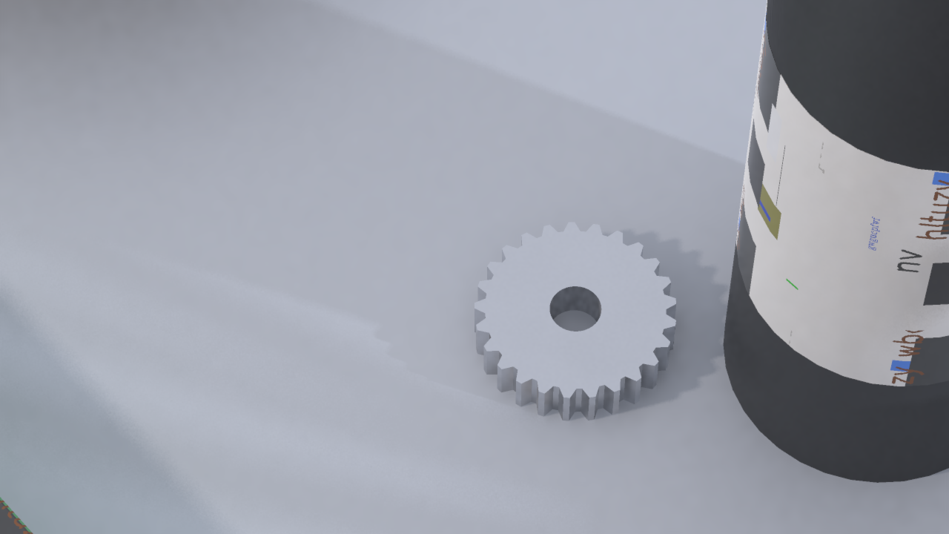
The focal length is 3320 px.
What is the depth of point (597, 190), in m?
0.685
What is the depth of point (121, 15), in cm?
70.8
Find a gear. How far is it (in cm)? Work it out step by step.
Location: (558, 352)
Edges: (474, 321), (675, 321)
Apparent span = 675 - 474 = 201 px
Physical span: about 4.0 cm
Depth = focal length * physical span / apparent span = 3320 * 4.0 / 201 = 66.1 cm
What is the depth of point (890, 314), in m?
0.595
